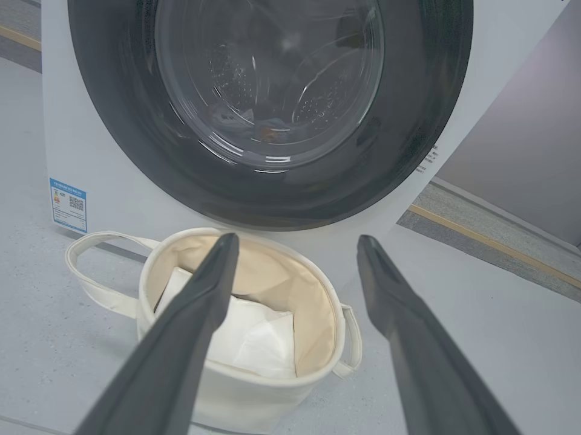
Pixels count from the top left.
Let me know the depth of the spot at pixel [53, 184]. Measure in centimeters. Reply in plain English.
Estimated at 54.7 cm.

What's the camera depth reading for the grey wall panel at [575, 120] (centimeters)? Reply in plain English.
Around 113.0 cm.

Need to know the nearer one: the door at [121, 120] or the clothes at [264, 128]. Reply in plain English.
The door is in front.

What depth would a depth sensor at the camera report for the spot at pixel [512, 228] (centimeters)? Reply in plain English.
Around 132.8 cm.

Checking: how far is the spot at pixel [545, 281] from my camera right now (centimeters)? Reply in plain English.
Estimated at 124.3 cm.

